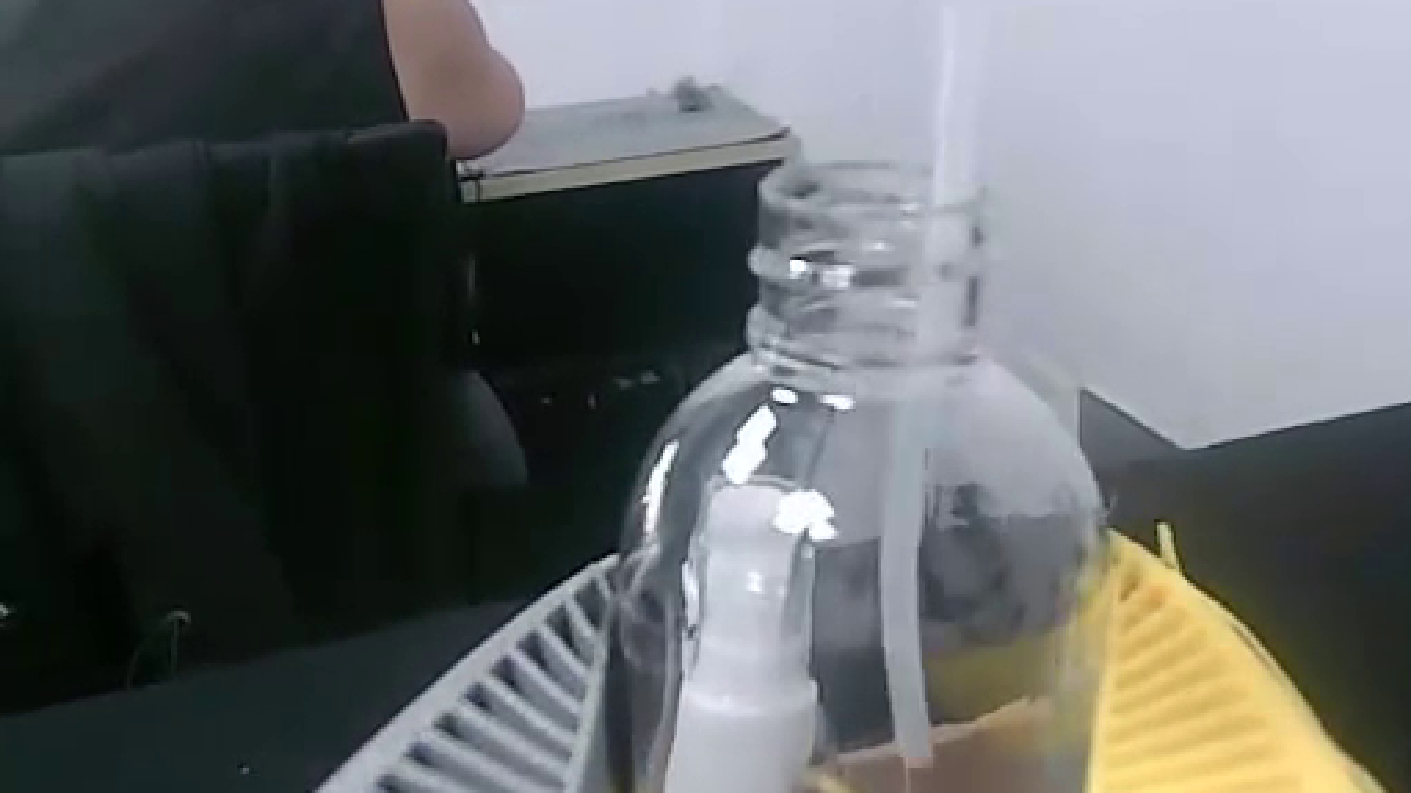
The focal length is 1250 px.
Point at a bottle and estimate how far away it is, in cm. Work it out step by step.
Position in the image: (978, 650)
Endpoints: (623, 560), (1103, 616)
Size in pixels = sqrt((1103 - 623)^2 + (616 - 560)^2) = 483 px
True size: about 4.1 cm
Distance = focal length * true size / size in pixels = 1250 * 4.1 / 483 = 10.6 cm
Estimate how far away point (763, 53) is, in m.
1.732
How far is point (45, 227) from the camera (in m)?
0.594
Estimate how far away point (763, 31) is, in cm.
172.0
